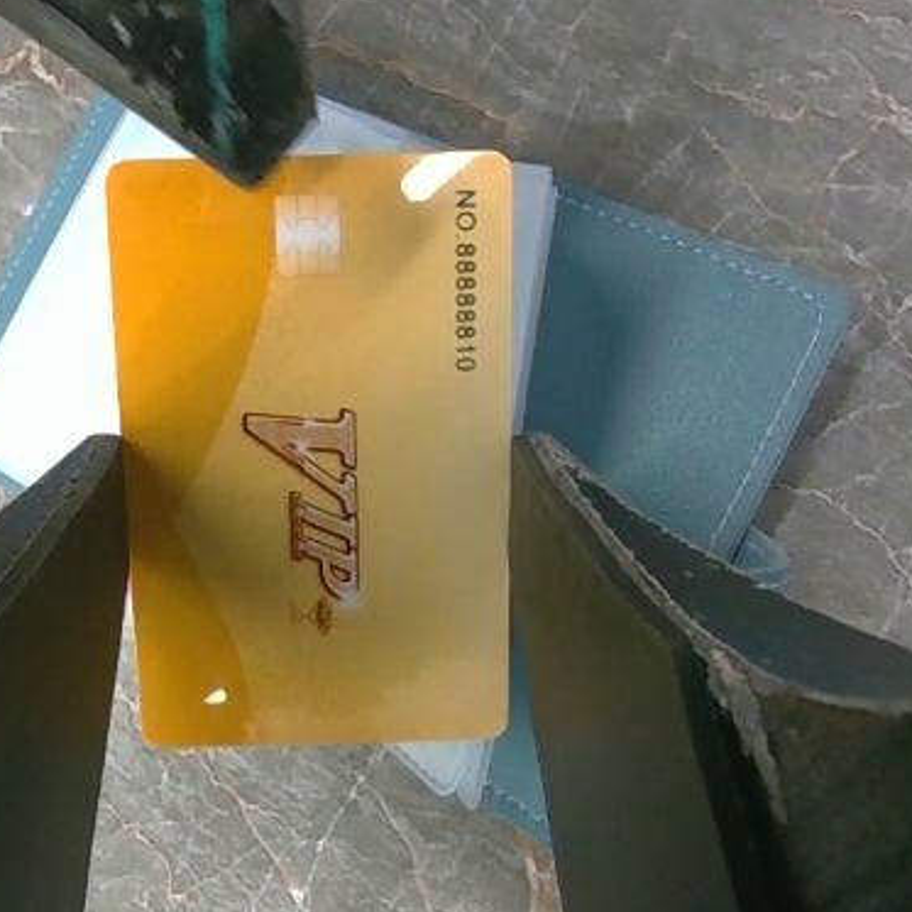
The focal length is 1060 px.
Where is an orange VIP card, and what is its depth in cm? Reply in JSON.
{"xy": [311, 289], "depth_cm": 14.1}
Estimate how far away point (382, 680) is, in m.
0.152
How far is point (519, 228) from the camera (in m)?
0.156
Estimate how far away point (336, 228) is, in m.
0.140
